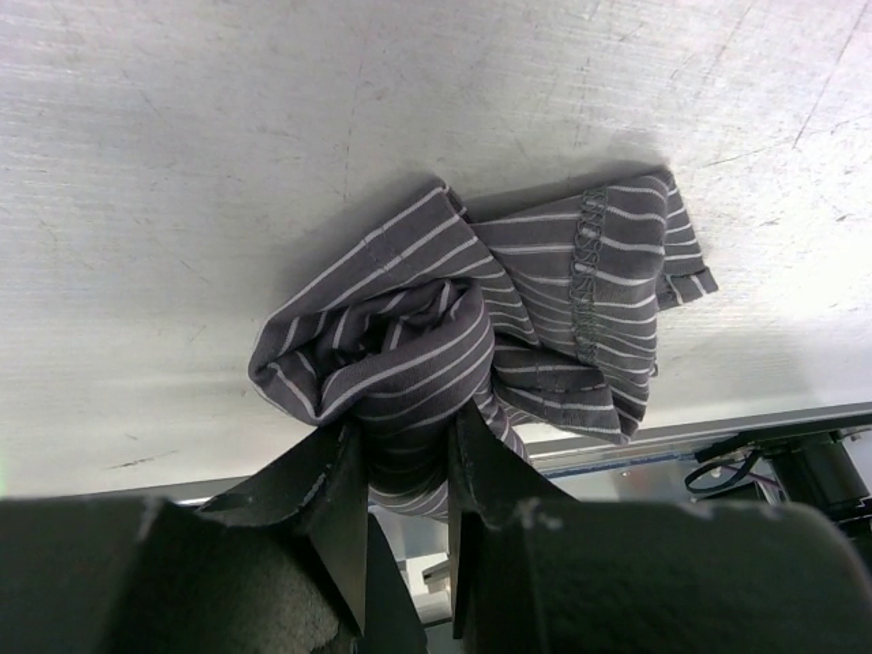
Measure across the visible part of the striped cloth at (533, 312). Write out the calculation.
Real size: about 10.6 cm
Edges: (290, 415), (697, 243)
Size in pixels = sqrt((697 - 290)^2 + (415 - 243)^2) = 442 px
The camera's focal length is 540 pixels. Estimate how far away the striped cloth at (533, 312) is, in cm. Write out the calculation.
Distance = focal length * real size / size in pixels = 540 * 10.6 / 442 = 13.0 cm
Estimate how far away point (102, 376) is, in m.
0.14
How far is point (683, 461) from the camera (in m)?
0.49
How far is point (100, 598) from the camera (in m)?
0.03
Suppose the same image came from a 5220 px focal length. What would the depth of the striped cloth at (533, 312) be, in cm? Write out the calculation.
Distance = focal length * real size / size in pixels = 5220 * 10.6 / 442 = 125.2 cm
